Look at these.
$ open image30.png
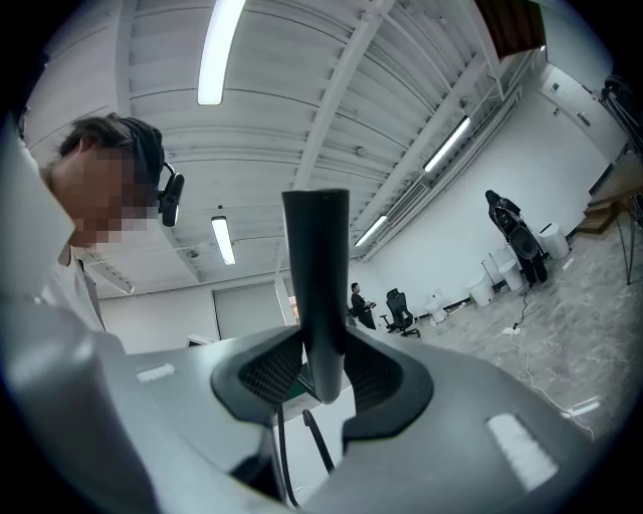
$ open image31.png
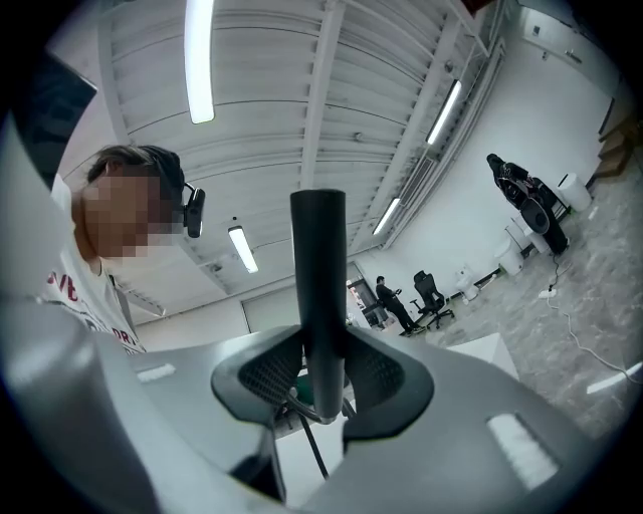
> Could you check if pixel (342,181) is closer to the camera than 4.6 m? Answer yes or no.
yes
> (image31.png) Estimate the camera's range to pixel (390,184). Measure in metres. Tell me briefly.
2.72 m.
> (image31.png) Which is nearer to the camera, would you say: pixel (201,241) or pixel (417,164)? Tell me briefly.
The closer one is pixel (201,241).
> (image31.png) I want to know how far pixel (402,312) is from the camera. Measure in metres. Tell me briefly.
About 3.19 m from the camera.
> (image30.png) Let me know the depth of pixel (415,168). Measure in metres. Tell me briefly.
Looks like 2.51 m.
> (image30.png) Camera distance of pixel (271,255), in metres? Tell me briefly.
3.36 m.
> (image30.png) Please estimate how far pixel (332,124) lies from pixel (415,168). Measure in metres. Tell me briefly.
roughly 2.03 m
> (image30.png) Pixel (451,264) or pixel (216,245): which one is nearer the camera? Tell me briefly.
Pixel (216,245) is nearer the lens.
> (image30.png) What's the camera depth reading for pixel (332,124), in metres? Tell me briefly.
1.43 m from the camera.
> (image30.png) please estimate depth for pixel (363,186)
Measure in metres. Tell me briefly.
It's 2.54 m away.
